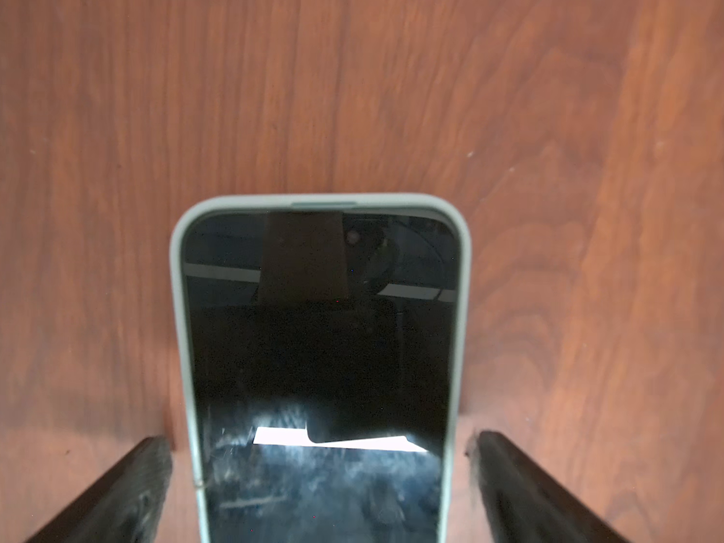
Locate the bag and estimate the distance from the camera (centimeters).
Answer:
not in view
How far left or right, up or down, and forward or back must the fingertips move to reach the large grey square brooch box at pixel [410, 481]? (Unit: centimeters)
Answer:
not in the image
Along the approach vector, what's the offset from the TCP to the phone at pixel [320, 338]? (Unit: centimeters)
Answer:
1.2 cm
